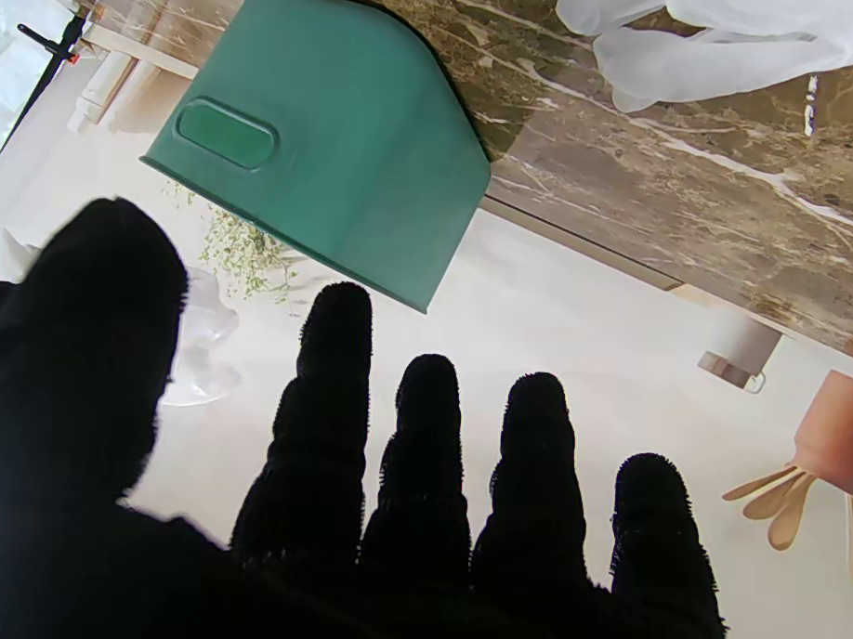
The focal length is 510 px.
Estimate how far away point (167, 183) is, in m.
0.833
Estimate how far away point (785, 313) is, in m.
0.412
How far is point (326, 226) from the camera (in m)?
0.295
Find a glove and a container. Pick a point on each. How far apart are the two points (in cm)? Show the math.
Glove: at (723, 28), depth ~ 16.4 cm
Container: at (333, 147), depth ~ 28.6 cm
Difference in the image plane ~ 14.0 cm
Depth difference = 28.6 - 16.4 = 12.2 cm
Total distance = sqrt(difference in the image plane**2 + depth difference**2) = sqrt(14.0**2 + 12.2**2) = 18.6 cm
